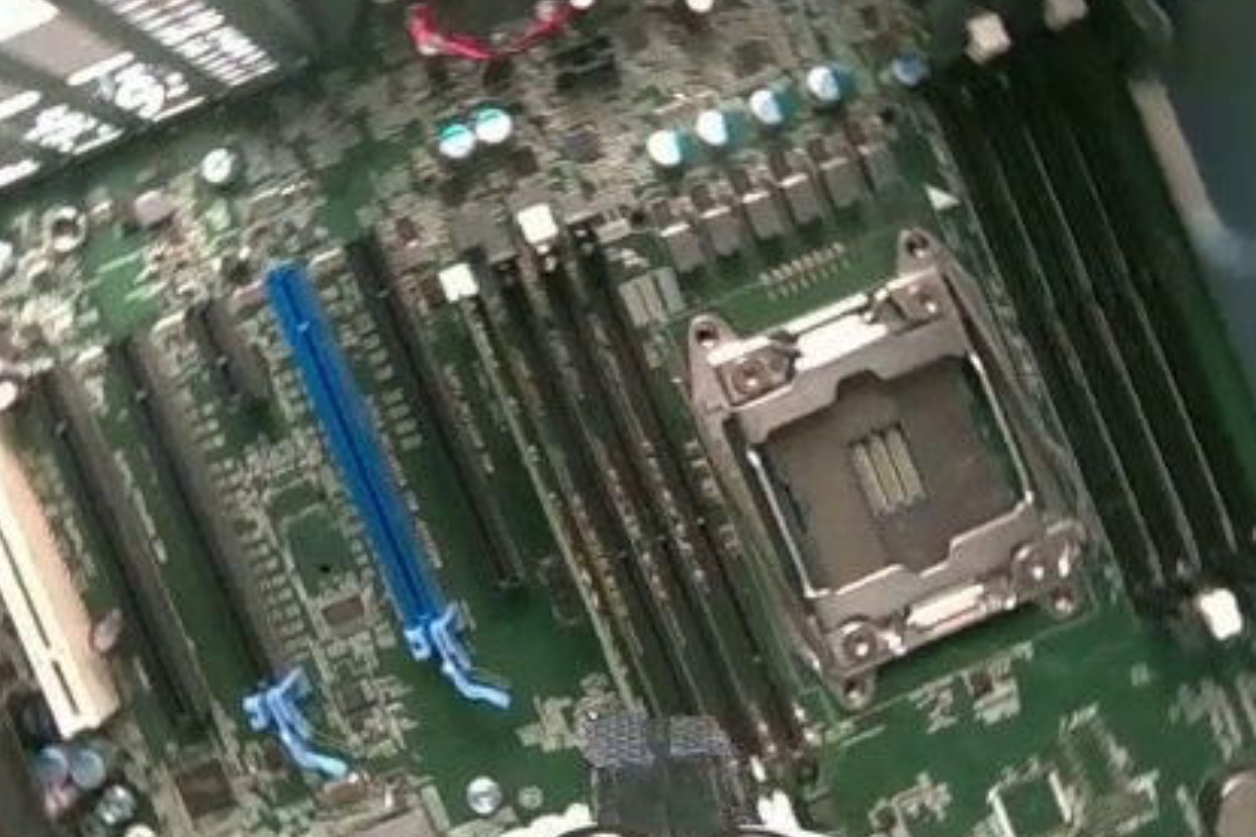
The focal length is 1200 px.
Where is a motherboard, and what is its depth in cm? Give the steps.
Position in the image: (729, 356)
Edges: (28, 770), (1193, 264)
Size in the image = √((1193 − 28)² + (770 − 264)²) = 1270 px
True size ≈ 31.0 cm
Depth = focal length × true size ÷ size in the image = 1200 × 31.0 ÷ 1270 = 29.3 cm
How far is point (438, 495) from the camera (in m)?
0.29
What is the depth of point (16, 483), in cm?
28.4
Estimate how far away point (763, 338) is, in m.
0.29
